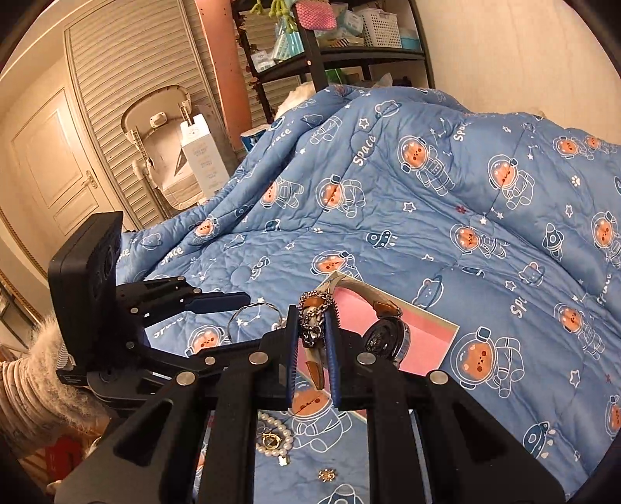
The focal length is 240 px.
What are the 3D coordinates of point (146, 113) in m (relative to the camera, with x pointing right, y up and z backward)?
(-0.998, 0.837, -1.028)

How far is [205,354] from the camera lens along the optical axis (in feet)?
0.440

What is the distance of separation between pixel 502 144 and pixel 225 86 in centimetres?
92.9

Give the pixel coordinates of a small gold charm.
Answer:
(325, 475)

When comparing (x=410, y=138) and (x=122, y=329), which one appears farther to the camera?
(x=410, y=138)

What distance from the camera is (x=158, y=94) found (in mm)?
1018

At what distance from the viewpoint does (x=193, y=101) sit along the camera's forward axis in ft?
4.048

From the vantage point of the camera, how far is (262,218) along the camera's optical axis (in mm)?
557

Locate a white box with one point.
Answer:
[204,154]

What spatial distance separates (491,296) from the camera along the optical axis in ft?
0.848

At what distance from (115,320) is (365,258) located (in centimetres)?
38.1

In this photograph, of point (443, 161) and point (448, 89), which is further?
point (448, 89)

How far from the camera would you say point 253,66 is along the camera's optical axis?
0.829 metres

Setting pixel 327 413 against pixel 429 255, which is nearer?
pixel 327 413

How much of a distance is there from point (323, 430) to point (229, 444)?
246mm

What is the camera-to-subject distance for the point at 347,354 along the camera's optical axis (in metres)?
0.082

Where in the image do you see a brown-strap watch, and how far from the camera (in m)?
(385, 337), 0.127 m

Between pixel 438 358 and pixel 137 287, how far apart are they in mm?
350

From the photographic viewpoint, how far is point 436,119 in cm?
39.2

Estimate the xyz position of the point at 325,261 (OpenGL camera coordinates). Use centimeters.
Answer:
(2.9, -2.0, -44.0)
